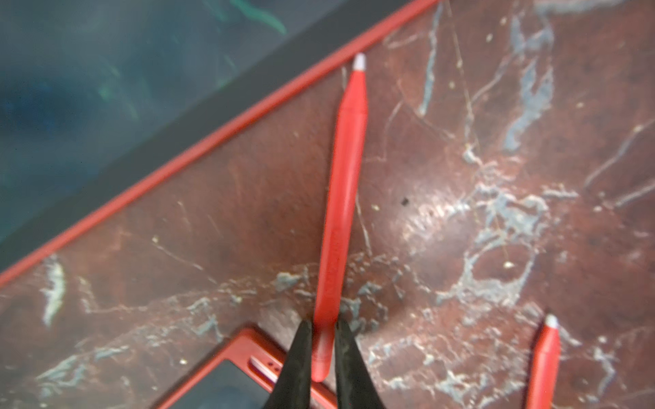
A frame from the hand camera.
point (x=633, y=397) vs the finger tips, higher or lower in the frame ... lower
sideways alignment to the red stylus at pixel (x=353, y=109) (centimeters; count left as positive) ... -1
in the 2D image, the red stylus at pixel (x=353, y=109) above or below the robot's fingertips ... above
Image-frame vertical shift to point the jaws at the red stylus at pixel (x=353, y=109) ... up
